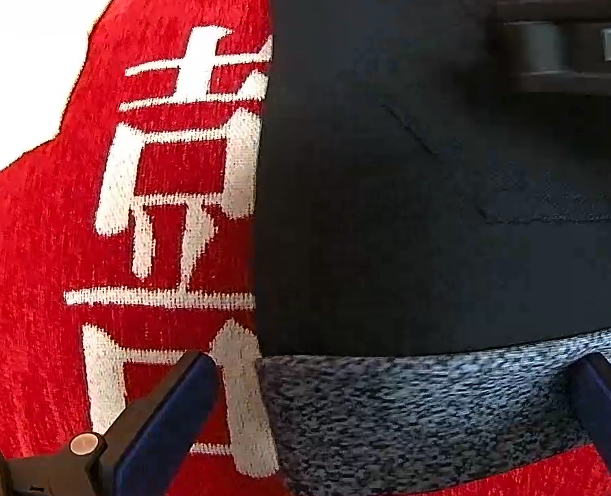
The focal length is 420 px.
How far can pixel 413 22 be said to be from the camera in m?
0.124

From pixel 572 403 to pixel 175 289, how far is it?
137mm

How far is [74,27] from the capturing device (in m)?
0.222

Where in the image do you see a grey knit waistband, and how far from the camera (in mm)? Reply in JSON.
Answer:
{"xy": [457, 416], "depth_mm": 94}

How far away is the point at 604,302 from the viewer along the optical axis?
0.095 metres

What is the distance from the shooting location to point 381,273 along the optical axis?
0.341 ft

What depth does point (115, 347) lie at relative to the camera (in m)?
0.150

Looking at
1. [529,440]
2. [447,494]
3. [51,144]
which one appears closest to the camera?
[529,440]

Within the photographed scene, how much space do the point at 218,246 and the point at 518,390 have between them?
112 mm

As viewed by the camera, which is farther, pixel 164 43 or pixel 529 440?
pixel 164 43

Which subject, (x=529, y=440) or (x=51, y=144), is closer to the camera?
(x=529, y=440)

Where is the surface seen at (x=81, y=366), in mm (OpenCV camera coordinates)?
(-92, 47, 149)

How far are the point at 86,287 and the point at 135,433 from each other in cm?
9.5

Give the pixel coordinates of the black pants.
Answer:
(443, 190)

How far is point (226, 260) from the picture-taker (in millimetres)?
154

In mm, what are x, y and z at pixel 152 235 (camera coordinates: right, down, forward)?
(-61, -5, 159)

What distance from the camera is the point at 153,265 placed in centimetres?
15.6

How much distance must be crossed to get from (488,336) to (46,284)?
171mm

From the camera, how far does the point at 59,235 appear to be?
0.165 m
